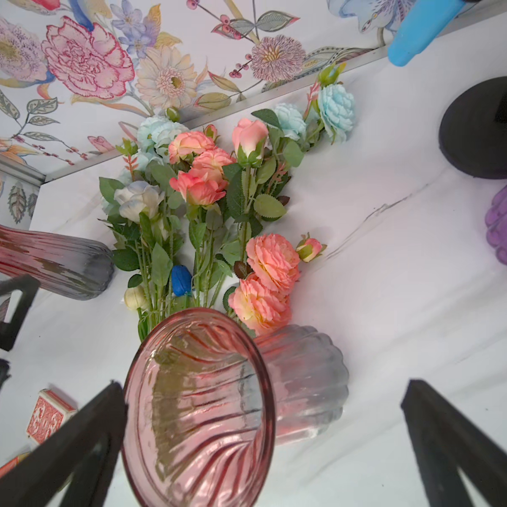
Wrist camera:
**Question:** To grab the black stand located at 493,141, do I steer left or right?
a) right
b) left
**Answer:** a

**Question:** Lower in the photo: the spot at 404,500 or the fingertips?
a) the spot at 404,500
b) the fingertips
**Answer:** a

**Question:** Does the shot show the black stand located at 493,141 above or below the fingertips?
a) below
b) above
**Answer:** b

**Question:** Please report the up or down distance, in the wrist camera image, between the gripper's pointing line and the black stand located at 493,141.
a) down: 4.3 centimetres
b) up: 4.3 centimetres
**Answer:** b

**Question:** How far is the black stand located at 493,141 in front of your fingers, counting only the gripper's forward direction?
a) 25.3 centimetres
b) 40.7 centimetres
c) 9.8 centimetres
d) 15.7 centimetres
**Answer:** a

